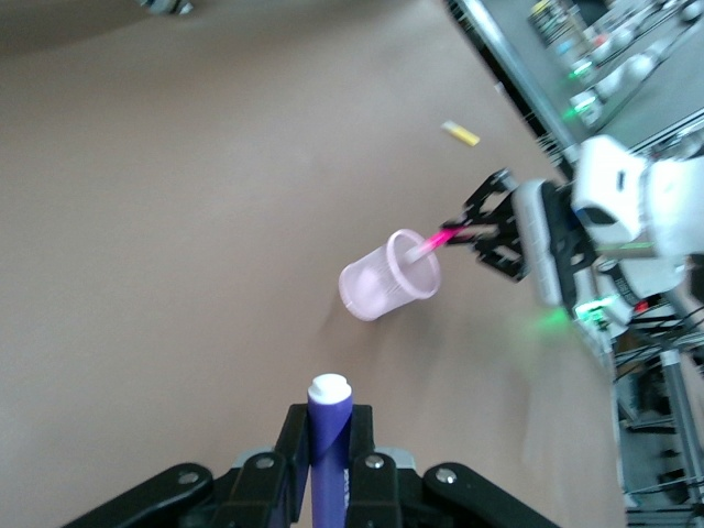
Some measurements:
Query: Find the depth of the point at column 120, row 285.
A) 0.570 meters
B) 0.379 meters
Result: B
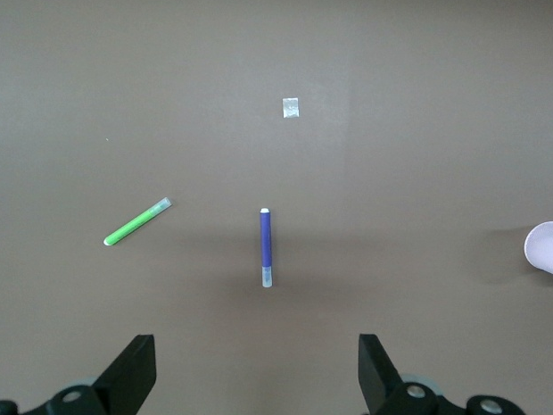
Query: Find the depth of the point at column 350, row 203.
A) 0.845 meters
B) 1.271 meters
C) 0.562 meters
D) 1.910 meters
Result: C
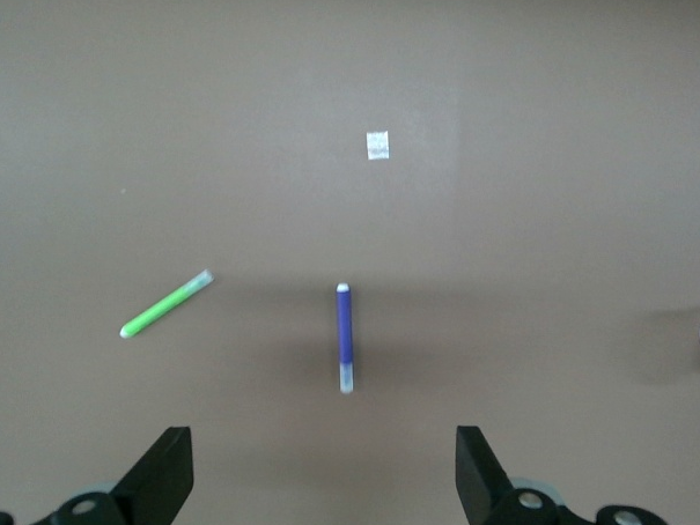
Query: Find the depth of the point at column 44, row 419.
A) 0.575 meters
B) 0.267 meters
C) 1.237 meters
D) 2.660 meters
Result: A
